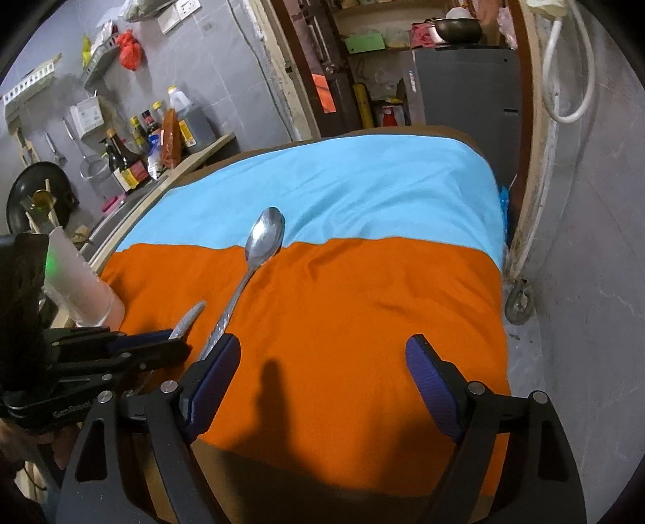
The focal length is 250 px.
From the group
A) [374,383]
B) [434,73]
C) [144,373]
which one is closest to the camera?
[374,383]

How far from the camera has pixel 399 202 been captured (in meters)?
0.183

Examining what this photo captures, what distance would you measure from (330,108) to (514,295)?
1344 millimetres

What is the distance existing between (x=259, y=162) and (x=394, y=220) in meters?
0.195

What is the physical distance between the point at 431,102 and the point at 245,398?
3.398 ft

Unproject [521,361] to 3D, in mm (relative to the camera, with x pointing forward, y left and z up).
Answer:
(620, -720, -330)

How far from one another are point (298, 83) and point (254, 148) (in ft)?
0.846

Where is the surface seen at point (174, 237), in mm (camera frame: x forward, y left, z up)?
(263, 177, 39)

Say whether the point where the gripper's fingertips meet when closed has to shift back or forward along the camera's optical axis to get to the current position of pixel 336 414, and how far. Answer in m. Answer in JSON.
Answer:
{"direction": "back", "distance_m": 0.024}

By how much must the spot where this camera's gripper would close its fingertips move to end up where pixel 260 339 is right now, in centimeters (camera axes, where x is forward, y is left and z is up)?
(1.7, 3.8, -0.7)

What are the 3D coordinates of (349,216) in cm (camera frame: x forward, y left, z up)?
(19.3, -2.3, 4.2)

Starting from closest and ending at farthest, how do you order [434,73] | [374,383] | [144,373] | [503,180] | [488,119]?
[374,383], [144,373], [434,73], [488,119], [503,180]

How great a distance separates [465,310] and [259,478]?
142 millimetres

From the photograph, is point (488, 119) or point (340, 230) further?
point (488, 119)

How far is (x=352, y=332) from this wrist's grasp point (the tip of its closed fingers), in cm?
1.7

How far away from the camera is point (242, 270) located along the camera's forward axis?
195 millimetres

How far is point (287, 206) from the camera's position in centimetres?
22.3

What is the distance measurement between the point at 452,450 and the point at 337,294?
11.2 cm

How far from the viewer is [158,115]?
633mm

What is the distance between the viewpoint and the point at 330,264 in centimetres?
17.1

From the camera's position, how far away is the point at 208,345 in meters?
0.152

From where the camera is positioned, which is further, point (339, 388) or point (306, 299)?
point (306, 299)

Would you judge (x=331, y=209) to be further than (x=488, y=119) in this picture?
No

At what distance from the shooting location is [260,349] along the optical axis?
0.464 ft

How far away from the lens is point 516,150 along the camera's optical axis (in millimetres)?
725

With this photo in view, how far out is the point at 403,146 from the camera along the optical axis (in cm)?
22.2

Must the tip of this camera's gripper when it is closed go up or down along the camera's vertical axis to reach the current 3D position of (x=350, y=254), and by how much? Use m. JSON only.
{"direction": "up", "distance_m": 0.047}
